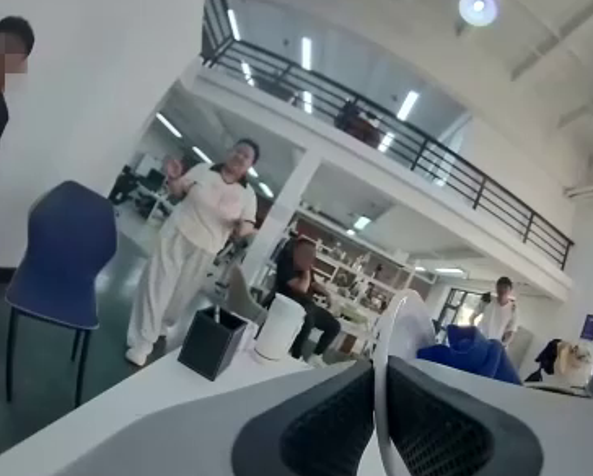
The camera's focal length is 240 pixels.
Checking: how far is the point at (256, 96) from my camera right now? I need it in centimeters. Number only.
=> 348.7
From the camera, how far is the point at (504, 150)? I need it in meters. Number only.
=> 3.460
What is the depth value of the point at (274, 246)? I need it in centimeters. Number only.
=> 333.3
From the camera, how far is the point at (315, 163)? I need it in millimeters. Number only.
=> 3397
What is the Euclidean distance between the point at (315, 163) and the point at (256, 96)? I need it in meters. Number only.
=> 1.375
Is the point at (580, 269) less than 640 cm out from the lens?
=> yes
